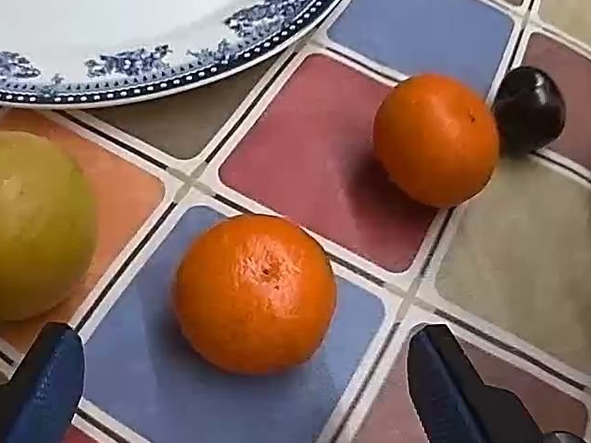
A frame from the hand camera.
(1) Bucketing x into two bins where bin 0 is the right half, which does the dark purple plum @ (530, 108) fall in, column 1 or column 0?
Solution: Column 0
(2) If this photo were mirrored horizontally, which would appear on the right, the dark purple plum @ (530, 108) or the round orange @ (254, 292)?
Solution: The round orange
(3) Which side of the frame, left or right, would you cut away to lose the round orange @ (254, 292) while keeping the large yellow-green round fruit @ (6, 224)?
Solution: Right
